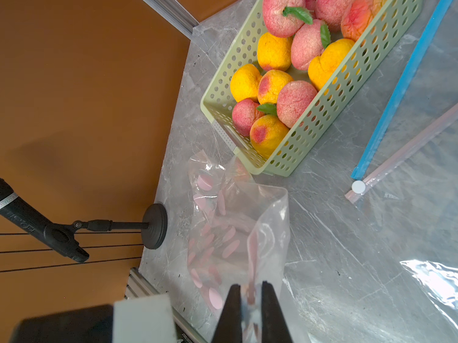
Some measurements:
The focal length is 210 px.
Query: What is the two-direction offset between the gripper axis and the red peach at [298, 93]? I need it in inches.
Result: Approximately 2.3 inches right and 2.4 inches up.
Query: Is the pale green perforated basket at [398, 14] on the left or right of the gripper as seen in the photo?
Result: It's right for the pale green perforated basket at [398, 14].
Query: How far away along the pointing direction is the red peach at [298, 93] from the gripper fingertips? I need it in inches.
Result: It's 9.1 inches.
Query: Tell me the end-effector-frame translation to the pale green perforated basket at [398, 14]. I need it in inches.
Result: In the end effector's own frame, reaching the pale green perforated basket at [398, 14] takes a move of 6.4 inches right, 5.5 inches up and 8.9 inches forward.
